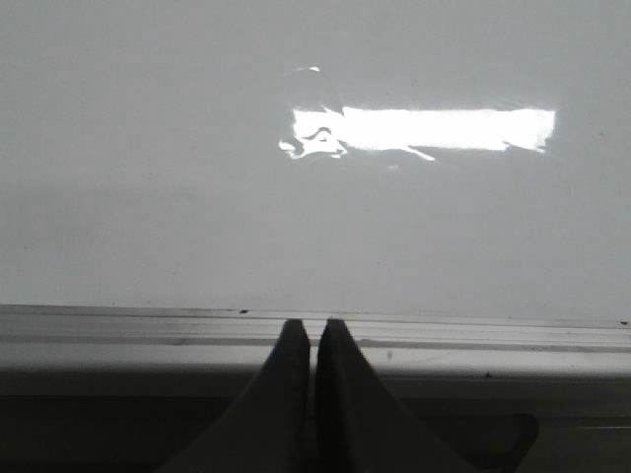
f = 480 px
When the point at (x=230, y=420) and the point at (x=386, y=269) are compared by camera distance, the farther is the point at (x=386, y=269).
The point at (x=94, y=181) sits 16.6 centimeters from the camera.
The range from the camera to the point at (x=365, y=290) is 16.9 centimeters.
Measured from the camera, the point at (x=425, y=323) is 16.5 centimeters away.
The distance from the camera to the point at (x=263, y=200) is 17.2 centimeters.
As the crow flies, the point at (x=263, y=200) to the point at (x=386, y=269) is 5.0 centimeters.
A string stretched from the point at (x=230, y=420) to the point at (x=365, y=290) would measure 10.2 centimeters.
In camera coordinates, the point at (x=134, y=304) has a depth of 15.8 centimeters.
